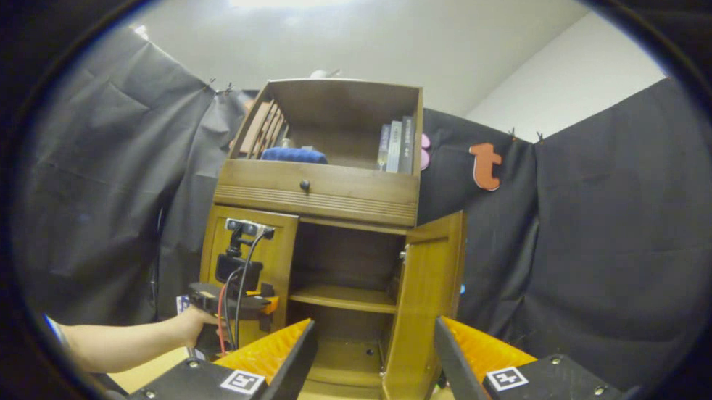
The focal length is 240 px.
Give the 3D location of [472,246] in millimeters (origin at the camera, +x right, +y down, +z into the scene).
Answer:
(386, 166, 678)

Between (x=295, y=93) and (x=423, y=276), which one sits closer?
(x=423, y=276)

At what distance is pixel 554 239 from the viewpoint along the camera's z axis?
56.3 centimetres

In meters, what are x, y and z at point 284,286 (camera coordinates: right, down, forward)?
(-0.135, 0.177, 0.382)

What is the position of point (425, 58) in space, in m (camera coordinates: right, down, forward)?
(0.495, -1.266, 1.400)

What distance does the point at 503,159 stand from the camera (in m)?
0.782

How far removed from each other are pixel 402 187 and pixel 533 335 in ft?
2.421

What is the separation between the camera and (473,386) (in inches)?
2.07

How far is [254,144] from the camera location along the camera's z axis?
57.2 centimetres

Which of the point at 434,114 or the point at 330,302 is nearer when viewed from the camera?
the point at 330,302

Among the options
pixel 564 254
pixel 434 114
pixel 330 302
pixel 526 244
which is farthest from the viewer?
pixel 434 114

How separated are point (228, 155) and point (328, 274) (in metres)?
0.456

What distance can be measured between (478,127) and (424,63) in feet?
3.448

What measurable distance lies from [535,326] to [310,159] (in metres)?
0.898

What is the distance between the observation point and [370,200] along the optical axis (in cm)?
42.3

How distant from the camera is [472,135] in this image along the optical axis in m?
0.817

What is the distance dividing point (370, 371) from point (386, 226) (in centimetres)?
44.1

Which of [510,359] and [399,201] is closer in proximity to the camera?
[510,359]

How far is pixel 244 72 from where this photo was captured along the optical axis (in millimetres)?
1358

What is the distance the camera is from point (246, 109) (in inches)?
29.13

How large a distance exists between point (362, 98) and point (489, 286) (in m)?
0.798

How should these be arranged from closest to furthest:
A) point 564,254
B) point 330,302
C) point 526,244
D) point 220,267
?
1. point 220,267
2. point 330,302
3. point 564,254
4. point 526,244

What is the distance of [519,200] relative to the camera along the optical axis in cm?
70.7
